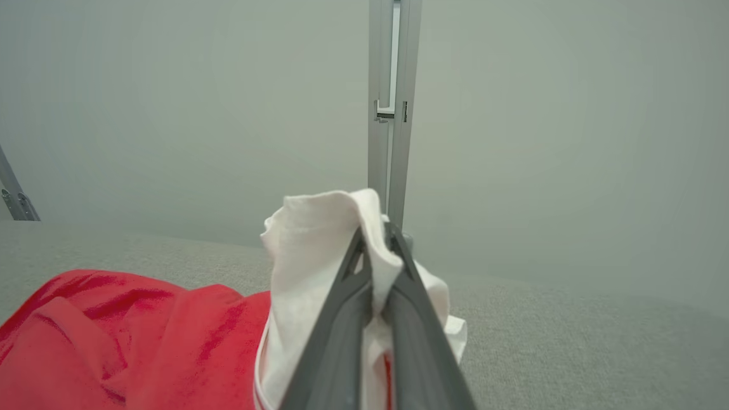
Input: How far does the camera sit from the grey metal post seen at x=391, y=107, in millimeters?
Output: Somewhere near 547 millimeters.
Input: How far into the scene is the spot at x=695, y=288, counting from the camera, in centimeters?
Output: I'd say 56.4 centimeters.
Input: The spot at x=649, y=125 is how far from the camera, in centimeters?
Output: Its depth is about 46.9 centimeters.
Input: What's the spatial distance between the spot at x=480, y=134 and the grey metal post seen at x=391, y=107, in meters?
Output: ~0.160 meters
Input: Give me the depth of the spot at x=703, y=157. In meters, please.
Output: Roughly 0.469 meters from the viewpoint.
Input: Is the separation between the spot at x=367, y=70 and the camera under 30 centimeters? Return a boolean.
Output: False
